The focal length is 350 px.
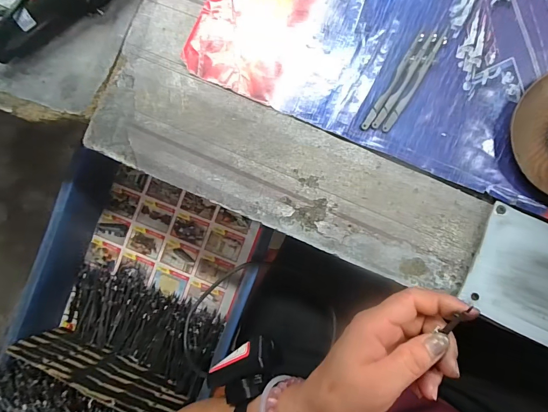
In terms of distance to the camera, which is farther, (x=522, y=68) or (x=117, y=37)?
(x=117, y=37)

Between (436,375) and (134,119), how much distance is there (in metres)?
0.350

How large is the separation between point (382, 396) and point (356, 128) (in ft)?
0.713

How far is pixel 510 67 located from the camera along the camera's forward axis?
29.4cm

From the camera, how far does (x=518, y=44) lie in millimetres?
294

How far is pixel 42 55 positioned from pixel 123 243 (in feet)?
0.894

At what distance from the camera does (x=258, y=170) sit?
0.333 metres

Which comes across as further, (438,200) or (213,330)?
(213,330)

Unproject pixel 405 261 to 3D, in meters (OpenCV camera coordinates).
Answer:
(0.119, 0.050, 0.300)

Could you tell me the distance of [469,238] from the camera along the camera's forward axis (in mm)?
288

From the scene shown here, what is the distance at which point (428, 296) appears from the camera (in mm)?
233

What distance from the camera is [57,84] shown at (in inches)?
15.06

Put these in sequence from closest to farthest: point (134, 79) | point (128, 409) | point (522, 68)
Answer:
point (522, 68) < point (134, 79) < point (128, 409)

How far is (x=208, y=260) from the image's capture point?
524 mm

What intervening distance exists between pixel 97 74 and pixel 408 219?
1.116 feet

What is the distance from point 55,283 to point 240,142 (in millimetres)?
385

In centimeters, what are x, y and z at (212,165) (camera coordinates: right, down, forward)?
(-5.8, -3.8, 34.4)

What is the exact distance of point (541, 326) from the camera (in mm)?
267

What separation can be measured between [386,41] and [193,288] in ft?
1.350

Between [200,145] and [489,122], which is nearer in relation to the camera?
[489,122]

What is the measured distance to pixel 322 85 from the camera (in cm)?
32.8

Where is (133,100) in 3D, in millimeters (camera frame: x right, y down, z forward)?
(-139, -104, 364)

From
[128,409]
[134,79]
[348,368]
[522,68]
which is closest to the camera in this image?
[348,368]
